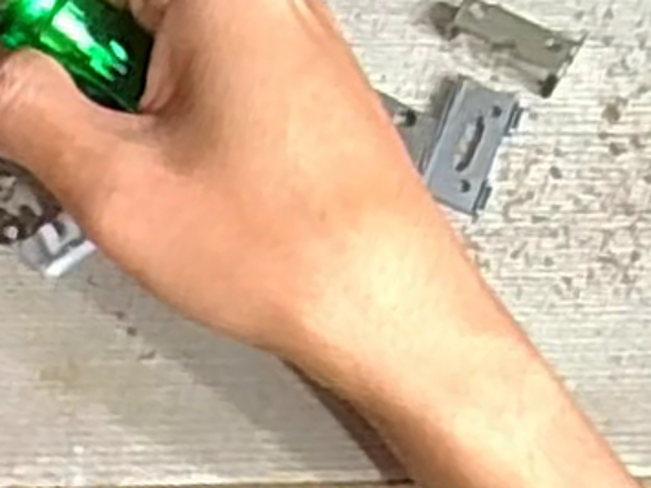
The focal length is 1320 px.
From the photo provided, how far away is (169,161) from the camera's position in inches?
11.05

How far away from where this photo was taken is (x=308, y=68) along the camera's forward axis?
0.931 feet

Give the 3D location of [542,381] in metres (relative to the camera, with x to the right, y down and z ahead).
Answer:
(0.047, 0.030, 0.287)

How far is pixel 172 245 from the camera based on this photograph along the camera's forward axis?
0.905ft

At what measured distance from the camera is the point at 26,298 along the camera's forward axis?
0.347m

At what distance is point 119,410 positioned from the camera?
1.102ft

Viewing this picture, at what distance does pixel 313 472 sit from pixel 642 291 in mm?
104

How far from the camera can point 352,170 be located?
0.917 ft

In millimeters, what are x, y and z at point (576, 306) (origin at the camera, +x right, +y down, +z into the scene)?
(68, 17, 359)

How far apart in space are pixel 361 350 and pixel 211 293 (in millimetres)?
34

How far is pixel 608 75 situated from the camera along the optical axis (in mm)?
392

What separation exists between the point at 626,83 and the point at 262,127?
0.156 meters

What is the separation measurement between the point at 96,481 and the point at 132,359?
3.4 cm

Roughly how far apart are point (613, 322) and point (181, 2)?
0.492 ft

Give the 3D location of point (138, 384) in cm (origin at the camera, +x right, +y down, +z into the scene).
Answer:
(-4.9, 3.7, 33.9)

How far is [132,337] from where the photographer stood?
345 mm

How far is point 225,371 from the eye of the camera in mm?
344

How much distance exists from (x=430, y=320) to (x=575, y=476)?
4.6cm
